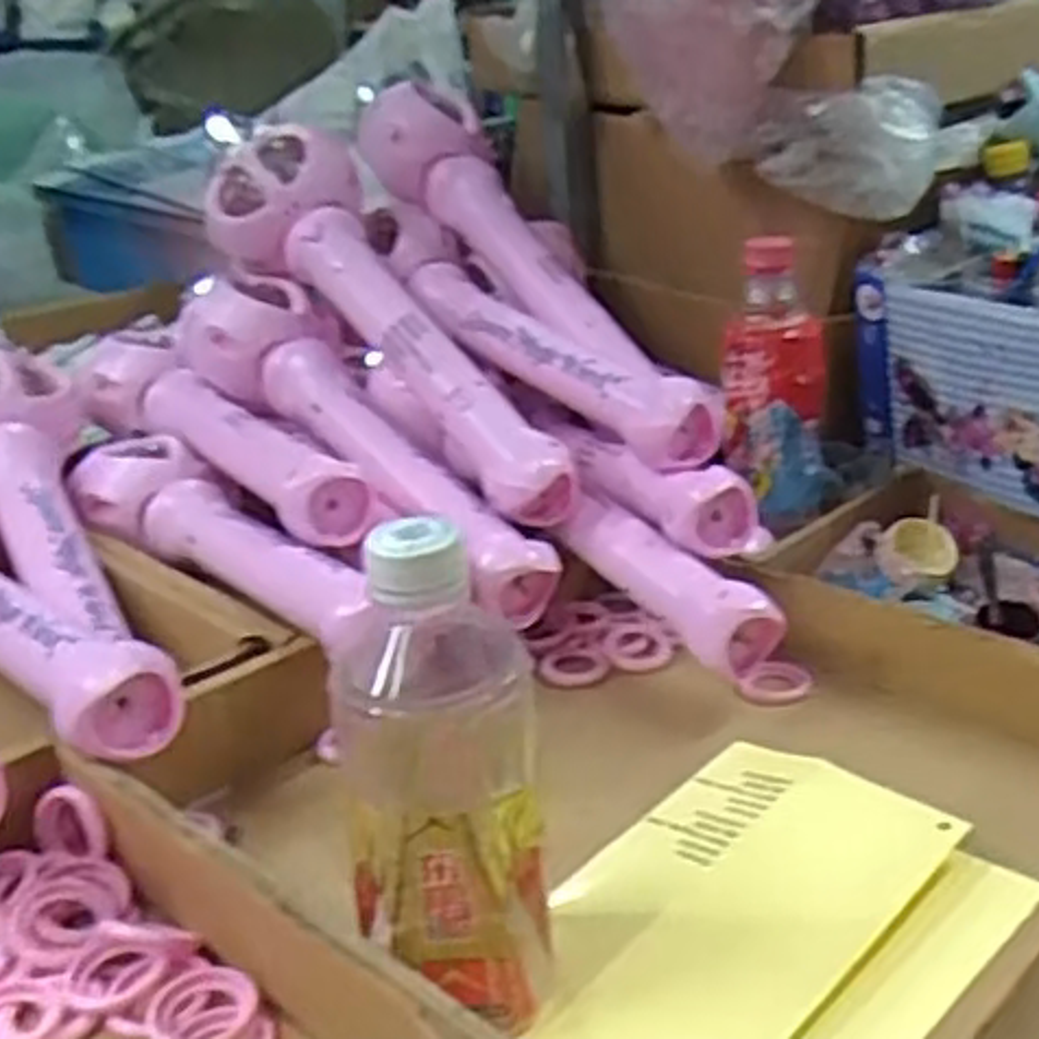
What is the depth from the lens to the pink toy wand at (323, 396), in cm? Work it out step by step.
Opposite edges: (196, 286), (559, 580)
Actual size across the view ≈ 27.4 cm
Size in the image = √((559 − 196)² + (580 − 286)²) = 467 px
Focal length ≈ 1260 px
Depth = focal length × actual size / size in the image = 1260 × 27.4 / 467 = 73.9 cm
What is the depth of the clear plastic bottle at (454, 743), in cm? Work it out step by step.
Opposite edges: (421, 515), (451, 997)
Actual size across the view ≈ 16.4 cm
Size in the image = √((451 − 421)² + (997 − 515)²) = 483 px
Depth = focal length × actual size / size in the image = 1260 × 16.4 / 483 = 42.8 cm
